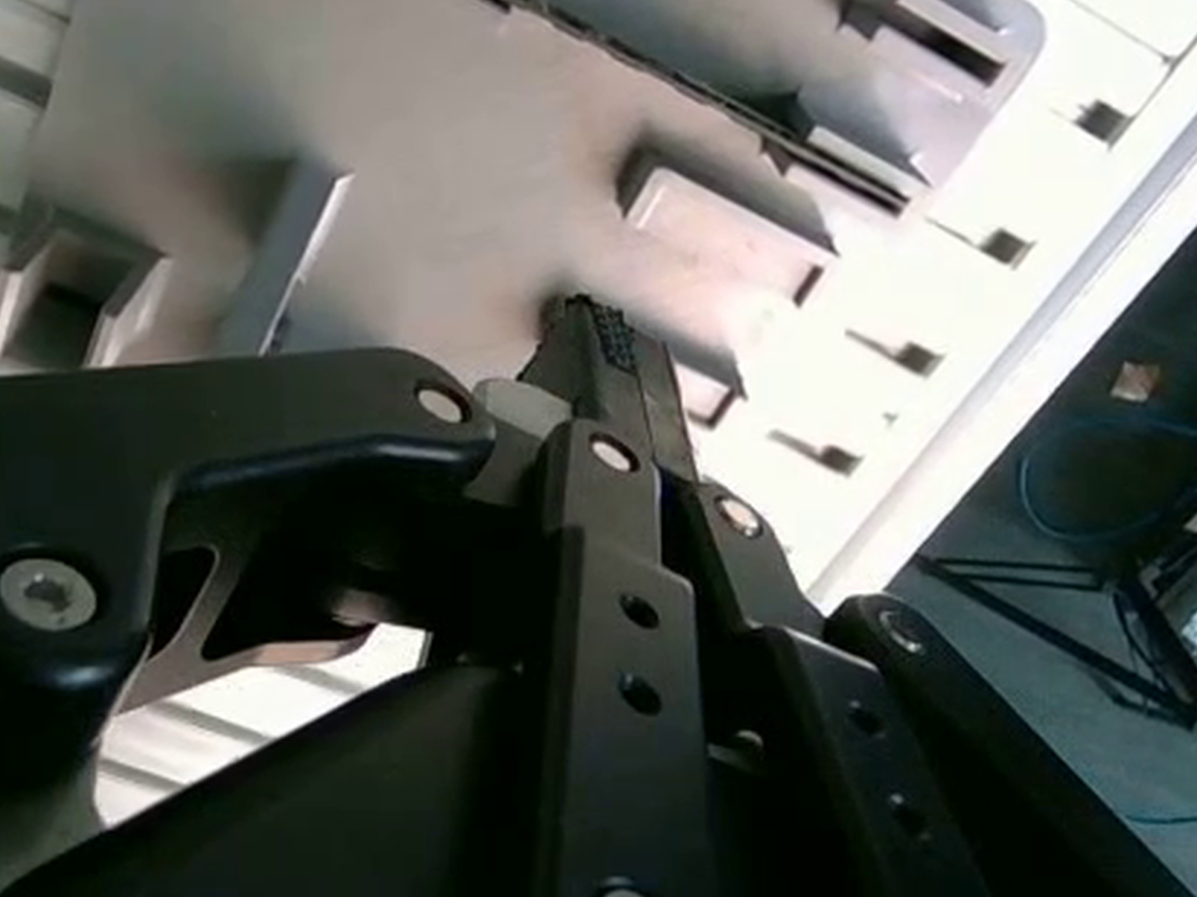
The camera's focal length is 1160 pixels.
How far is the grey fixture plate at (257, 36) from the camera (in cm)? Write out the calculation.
Physical size: about 23.3 cm
Edges: (59, 68), (1026, 68)
Size in the image = 1026 - 59 = 967 px
Distance = focal length * physical size / size in the image = 1160 * 23.3 / 967 = 28.0 cm
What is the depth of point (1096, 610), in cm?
138.2
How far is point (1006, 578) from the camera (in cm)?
133.5
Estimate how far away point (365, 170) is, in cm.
30.1
